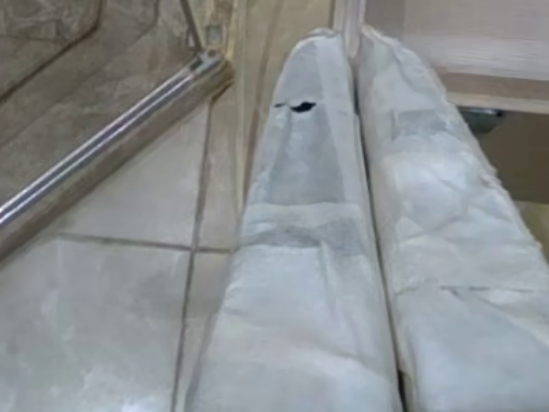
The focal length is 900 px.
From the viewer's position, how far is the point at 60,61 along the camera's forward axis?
2.672ft

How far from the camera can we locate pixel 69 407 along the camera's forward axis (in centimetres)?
78.5

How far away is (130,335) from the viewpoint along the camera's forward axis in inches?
31.32

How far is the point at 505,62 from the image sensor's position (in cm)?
58.4

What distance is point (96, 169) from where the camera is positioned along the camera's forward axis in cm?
79.6

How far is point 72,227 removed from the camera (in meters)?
0.807

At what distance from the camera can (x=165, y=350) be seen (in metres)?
0.794

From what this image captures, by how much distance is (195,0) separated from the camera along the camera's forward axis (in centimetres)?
73.3

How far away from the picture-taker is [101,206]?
2.657ft
